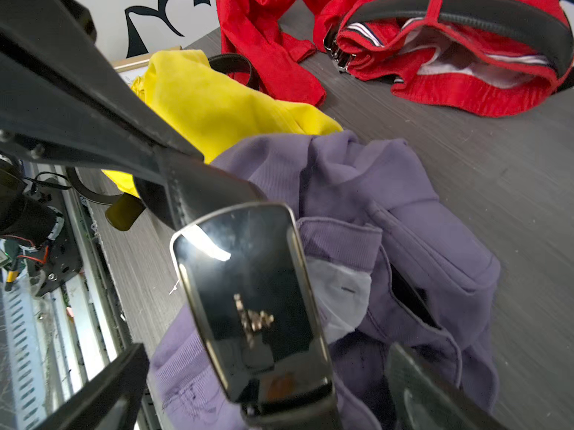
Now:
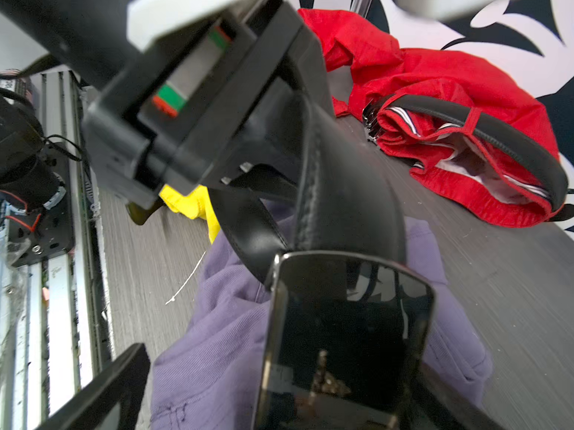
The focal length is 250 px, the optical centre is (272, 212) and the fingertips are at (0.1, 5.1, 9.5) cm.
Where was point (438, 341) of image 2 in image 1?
[428, 261]
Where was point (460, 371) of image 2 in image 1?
[457, 285]
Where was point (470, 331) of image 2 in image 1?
[470, 241]
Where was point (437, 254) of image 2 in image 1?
[420, 171]
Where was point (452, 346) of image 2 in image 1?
[444, 262]
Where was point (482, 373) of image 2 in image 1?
[485, 281]
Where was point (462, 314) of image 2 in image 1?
[460, 226]
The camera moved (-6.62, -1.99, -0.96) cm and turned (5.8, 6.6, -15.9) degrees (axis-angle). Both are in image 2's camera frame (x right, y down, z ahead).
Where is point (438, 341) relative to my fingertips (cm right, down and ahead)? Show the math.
Match in image 1: (428, 261)
Lens distortion: small
With the camera's turn undone = (428, 261) rotated by (-5.8, -6.6, 15.9) degrees = (373, 320)
Disparity in x = 373 − 438 = -65 px
Pixels from centre = 373 − 272 = 101 px
Depth = (focal length × move right − pixels from centre × move ahead) / disparity = (250 × (-6.62) − 101 × (-0.96)) / (-65) = (-1655 − (-96.96)) / (-65) = -1558.04 / (-65) = 24.0 cm
Right of the camera ≈ 16.0 cm
Down from the camera ≈ 11.6 cm
From the fingertips = (right, down, depth) − fingertips = (16.0, 11.6, 24.0) − (0.1, 5.1, 9.5) = (15.9, 6.5, 14.5) cm
Is that point where the fingertips would close? no
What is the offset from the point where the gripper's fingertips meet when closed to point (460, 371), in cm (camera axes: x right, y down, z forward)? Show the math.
Match in image 1: (457, 285)
Lens distortion: small
With the camera's turn undone = (457, 285) rotated by (-5.8, -6.6, 15.9) degrees = (394, 350)
Disparity in x = 394 − 460 = -66 px
Pixels from centre = 394 − 272 = 122 px
Depth = (focal length × move right − pixels from centre × move ahead) / disparity = (250 × (-6.62) − 122 × (-0.96)) / (-66) = (-1655 − (-117.12)) / (-66) = -1537.88 / (-66) = 23.3 cm
Right of the camera ≈ 17.6 cm
Down from the camera ≈ 13.9 cm
From the fingertips = (right, down, depth) − fingertips = (17.6, 13.9, 23.3) − (0.1, 5.1, 9.5) = (17.5, 8.8, 13.8) cm
Is that point where the fingertips would close? no
